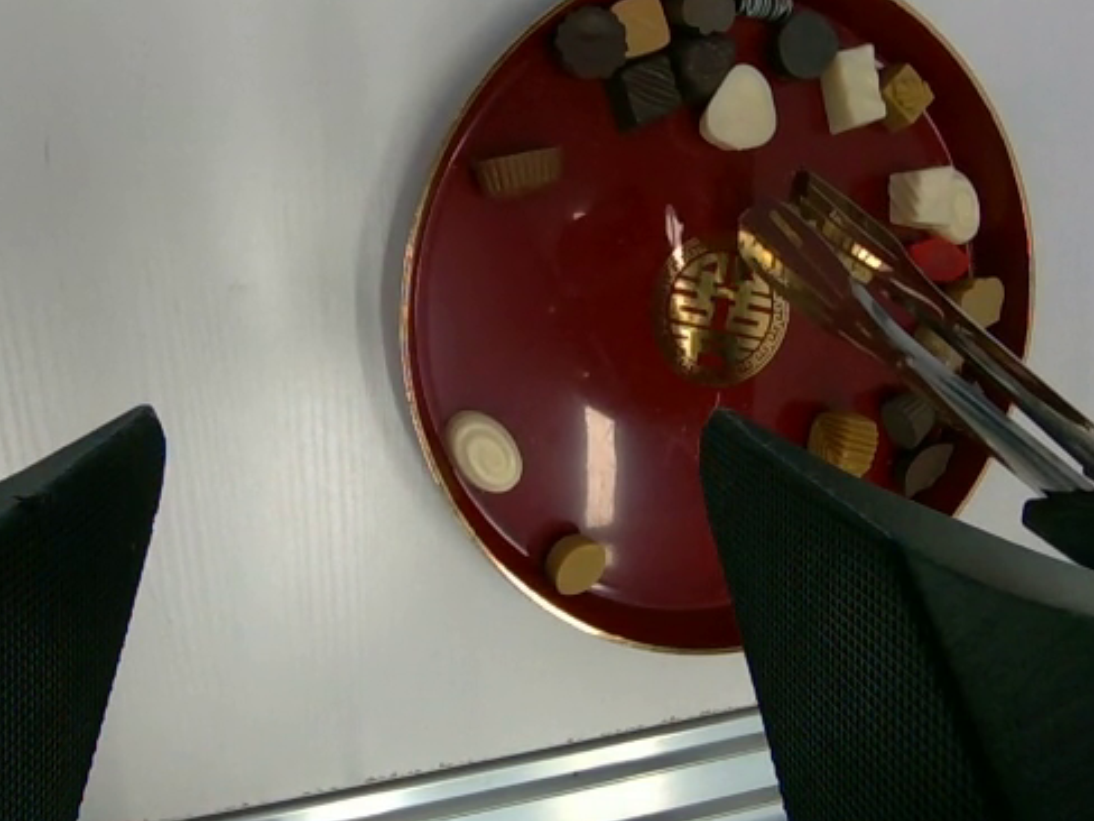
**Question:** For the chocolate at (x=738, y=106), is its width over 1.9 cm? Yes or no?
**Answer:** yes

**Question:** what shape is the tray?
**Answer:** Round

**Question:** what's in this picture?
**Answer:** A gripper camera view of a red tray with a gold rim holding assorted chocolate-like pieces, with metal tongs reaching over it.

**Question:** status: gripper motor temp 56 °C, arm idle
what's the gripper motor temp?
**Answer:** The gripper motor is at 56 °C.

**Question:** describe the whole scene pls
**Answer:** A shiny dark red tray with a gold emblem sits on a white surface, with brown, white and tan sweets mostly around its edge. Metal tongs extend over the tray from the right. Black textured gripper fingers show at the lower left and lower right, and a metal rail runs along the bottom.

